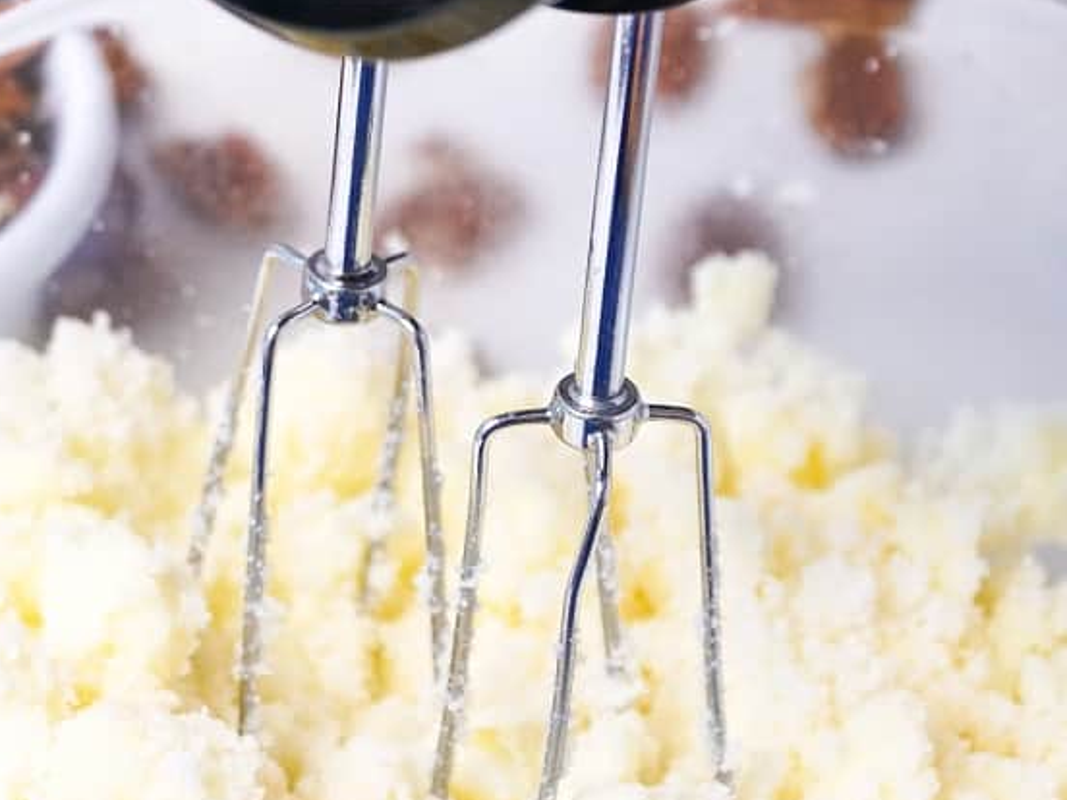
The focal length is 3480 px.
### What distance is the chopped pecan seen at <824, 2> from the camera at (mm)? Just the number.
640

### How far is the surface at <29, 285> from where the picture was taken (mm)? Just the number.
613

### Depth estimate for the metal beater shaft seen at <592, 433>, please. Measure in mm. Just the number.
494

